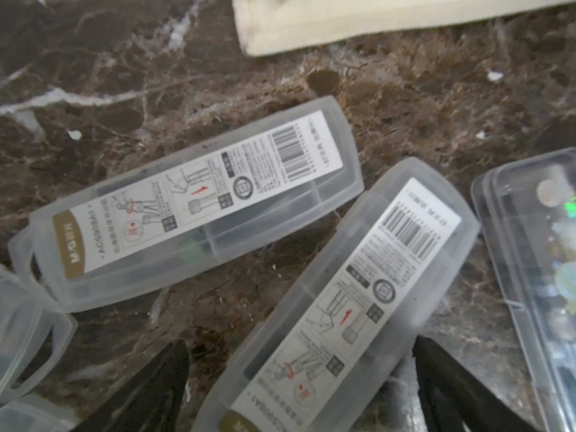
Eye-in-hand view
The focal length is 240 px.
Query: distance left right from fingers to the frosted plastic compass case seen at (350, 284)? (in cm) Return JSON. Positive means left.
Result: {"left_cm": -1.9}
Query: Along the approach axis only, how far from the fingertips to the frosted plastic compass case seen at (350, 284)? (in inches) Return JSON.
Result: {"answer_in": 0.3}
